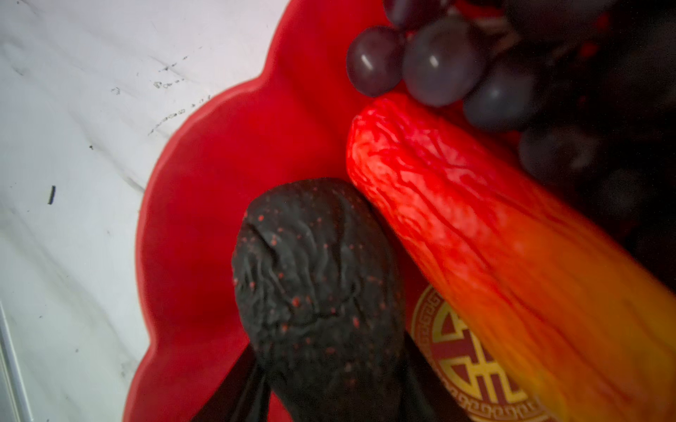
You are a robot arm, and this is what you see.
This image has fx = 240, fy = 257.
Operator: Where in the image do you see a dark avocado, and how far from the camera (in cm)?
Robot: (314, 285), 6.2 centimetres
